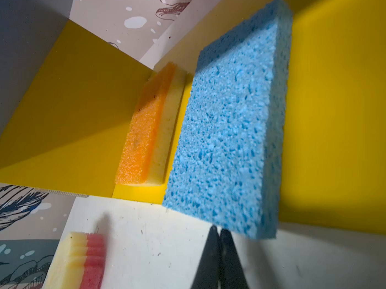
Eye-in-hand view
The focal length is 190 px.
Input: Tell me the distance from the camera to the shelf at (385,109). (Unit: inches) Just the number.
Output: 2.6
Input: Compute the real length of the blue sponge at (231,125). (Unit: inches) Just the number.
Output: 4.7
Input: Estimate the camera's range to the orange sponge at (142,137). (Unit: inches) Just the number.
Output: 6.9
